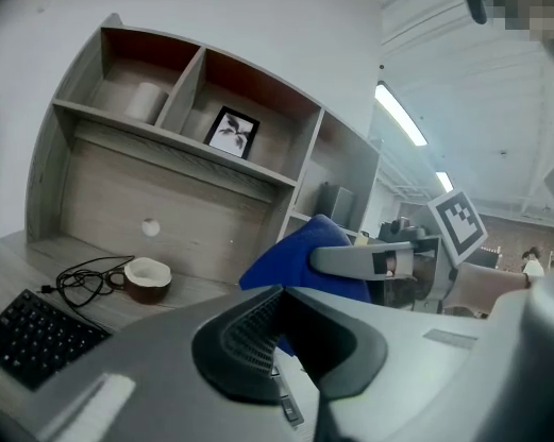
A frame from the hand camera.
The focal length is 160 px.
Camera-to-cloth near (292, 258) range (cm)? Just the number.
16.5

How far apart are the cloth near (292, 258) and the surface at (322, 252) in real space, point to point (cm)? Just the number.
3.1

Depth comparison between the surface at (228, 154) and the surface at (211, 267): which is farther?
surface at (211, 267)

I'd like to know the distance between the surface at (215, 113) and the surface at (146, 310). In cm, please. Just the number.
50.0

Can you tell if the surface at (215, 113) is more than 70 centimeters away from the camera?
No

